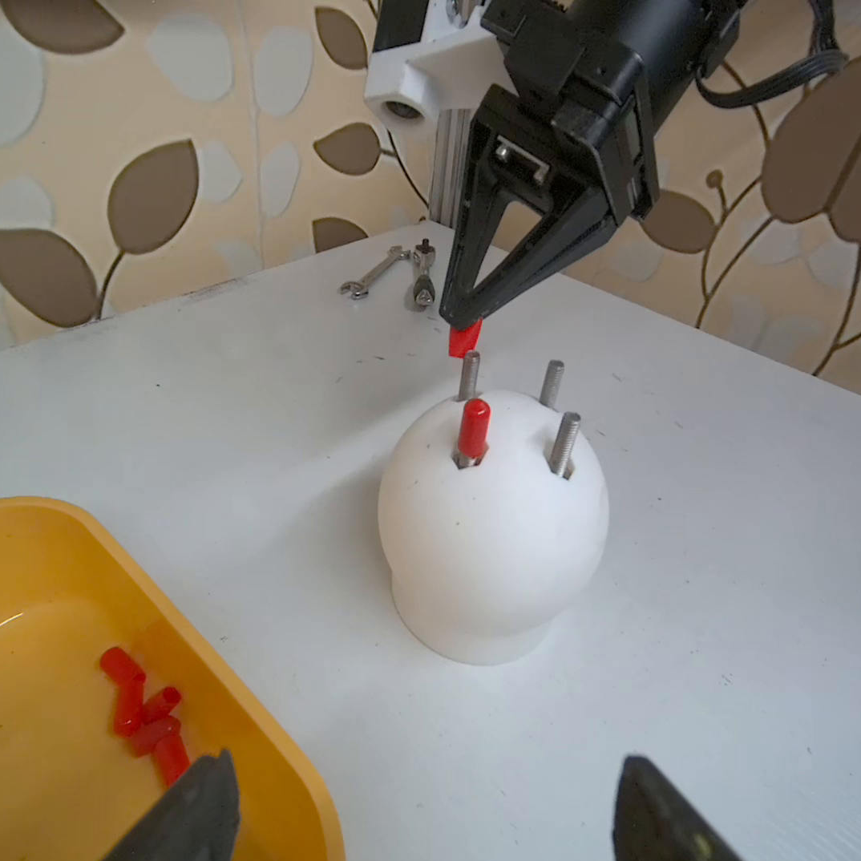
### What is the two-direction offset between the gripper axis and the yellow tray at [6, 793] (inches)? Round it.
left: 7 in, down: 5 in

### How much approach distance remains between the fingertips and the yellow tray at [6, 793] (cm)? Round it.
8 cm

